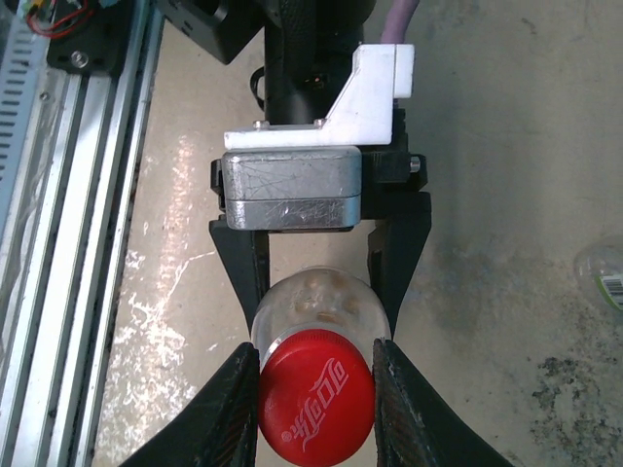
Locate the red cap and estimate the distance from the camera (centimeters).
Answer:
(316, 397), 8.9 centimeters

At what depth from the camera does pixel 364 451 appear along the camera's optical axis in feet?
1.04

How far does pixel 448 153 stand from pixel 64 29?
1.273 feet

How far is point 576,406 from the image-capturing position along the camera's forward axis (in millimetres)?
323

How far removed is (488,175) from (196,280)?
0.29 meters

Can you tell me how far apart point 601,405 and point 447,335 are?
0.464ft

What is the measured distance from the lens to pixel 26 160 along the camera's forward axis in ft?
1.18

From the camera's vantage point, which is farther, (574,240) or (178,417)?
(574,240)

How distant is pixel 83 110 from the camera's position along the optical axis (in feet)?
1.22

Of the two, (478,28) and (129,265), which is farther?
(478,28)

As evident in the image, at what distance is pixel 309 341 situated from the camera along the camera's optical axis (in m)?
0.09

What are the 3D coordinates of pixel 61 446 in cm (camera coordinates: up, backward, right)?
(-18.1, -31.8, -21.1)

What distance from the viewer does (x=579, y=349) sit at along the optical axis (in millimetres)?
331

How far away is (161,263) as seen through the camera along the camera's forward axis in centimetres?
34.4

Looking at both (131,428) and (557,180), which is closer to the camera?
(131,428)

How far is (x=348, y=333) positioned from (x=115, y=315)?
0.30 meters

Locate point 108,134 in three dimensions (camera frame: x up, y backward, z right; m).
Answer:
(0.094, -0.367, -0.197)

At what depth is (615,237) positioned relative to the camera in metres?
0.35
